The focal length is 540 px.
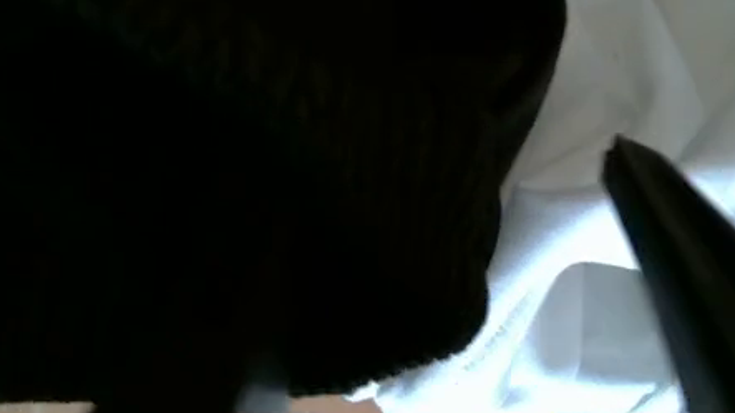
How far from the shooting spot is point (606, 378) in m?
0.191

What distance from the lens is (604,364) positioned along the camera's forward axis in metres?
0.192

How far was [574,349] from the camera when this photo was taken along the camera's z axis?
0.635 ft

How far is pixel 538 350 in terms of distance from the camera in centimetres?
19.5
